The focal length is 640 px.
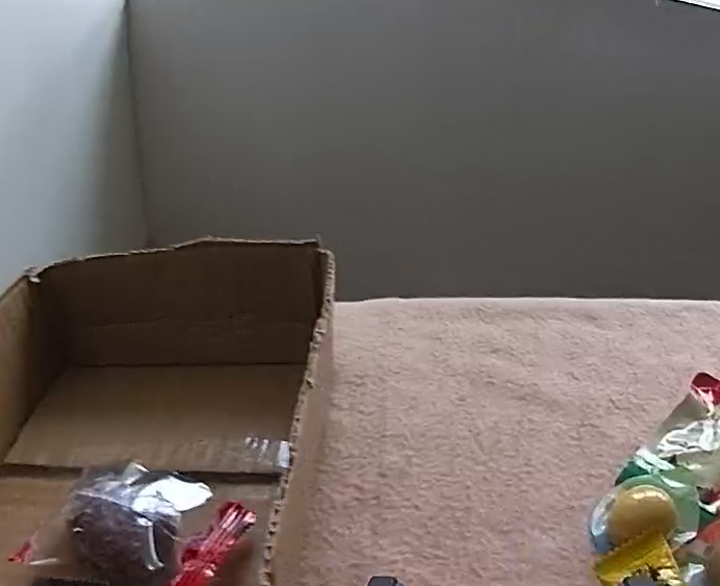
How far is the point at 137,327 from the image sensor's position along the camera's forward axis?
0.313 metres

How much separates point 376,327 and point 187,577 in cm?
18.2

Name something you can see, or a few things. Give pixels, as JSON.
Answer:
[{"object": "cardboard box", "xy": [300, 466]}]

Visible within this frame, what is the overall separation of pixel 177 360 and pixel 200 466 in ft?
0.259

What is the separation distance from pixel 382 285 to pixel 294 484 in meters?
0.662

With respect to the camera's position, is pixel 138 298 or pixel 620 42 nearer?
pixel 138 298

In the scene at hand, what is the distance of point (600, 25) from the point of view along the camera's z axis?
673mm

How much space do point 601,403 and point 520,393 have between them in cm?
3.9

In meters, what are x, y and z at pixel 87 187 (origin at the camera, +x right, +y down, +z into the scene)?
(-0.276, -0.115, 0.602)

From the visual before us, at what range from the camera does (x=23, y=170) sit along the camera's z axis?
471 mm

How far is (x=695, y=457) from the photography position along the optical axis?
0.234 m

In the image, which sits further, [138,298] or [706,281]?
[706,281]

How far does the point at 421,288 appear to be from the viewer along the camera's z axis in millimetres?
837

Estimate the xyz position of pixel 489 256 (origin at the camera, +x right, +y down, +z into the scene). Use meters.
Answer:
(0.165, -0.048, 0.816)

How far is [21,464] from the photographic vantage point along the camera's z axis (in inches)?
10.16

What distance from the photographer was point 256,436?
0.266 metres

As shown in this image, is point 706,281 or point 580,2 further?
point 706,281

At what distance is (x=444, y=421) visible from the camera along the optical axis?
27.4 cm
